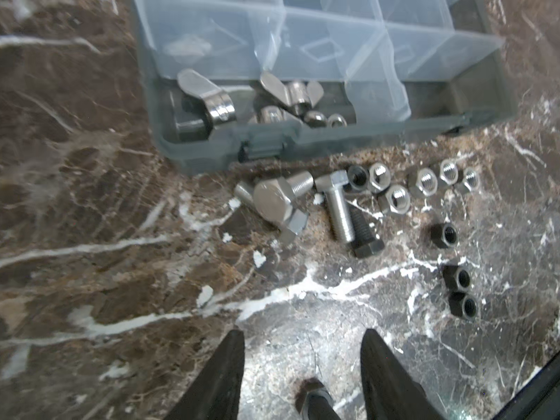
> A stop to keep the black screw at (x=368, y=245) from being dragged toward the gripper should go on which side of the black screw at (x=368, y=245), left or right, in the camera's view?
left
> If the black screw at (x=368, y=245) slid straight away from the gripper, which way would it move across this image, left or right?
right
